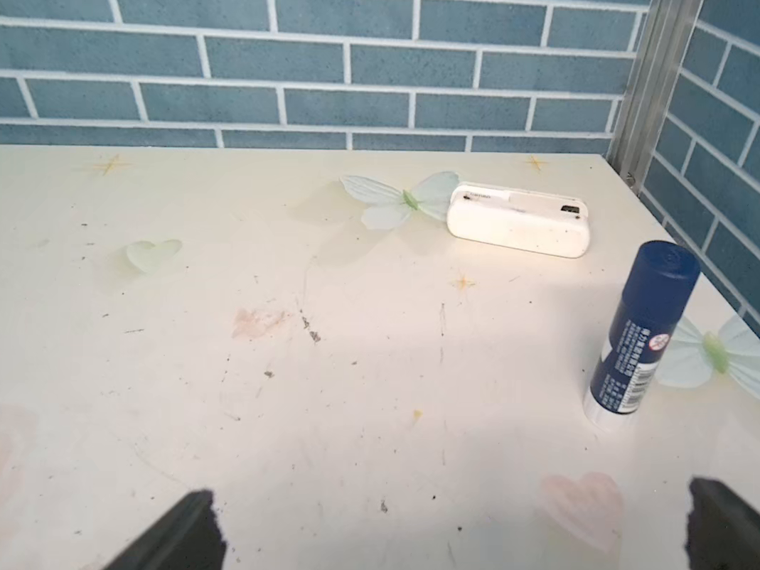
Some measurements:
The white case at 522,219 sits on which side of the fingers, left or right?
My answer: right.
Would the white case at 522,219 remain out ahead of the end effector after it moves 10 cm forward? (Y/N)
Y
